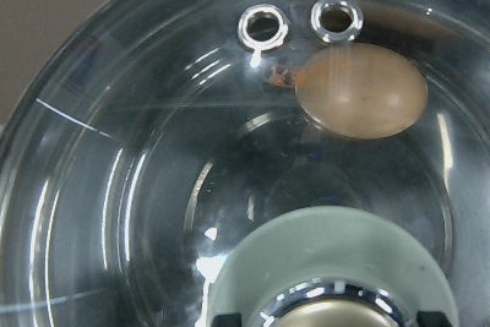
Width-wise, the small brown oval egg located at (360,90) comes in at 6 centimetres.
The z-distance from the camera to the small brown oval egg located at (360,90) is 24 centimetres.
